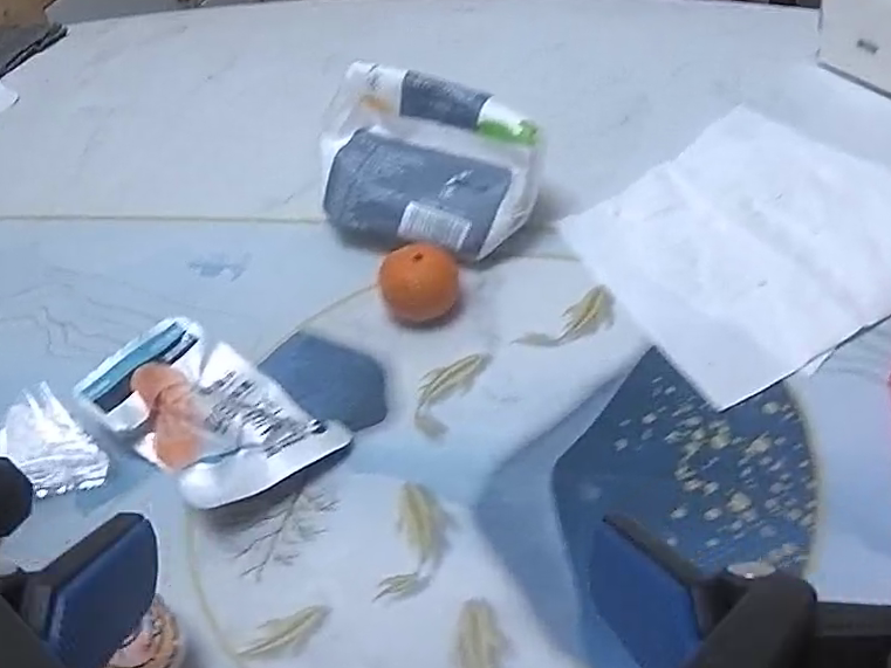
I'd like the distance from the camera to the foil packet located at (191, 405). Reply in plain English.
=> 0.361 m from the camera.
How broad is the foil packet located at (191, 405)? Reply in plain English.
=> roughly 0.061 m
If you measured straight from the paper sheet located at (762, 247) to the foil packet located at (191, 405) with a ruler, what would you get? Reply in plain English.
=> Just about 0.275 m.
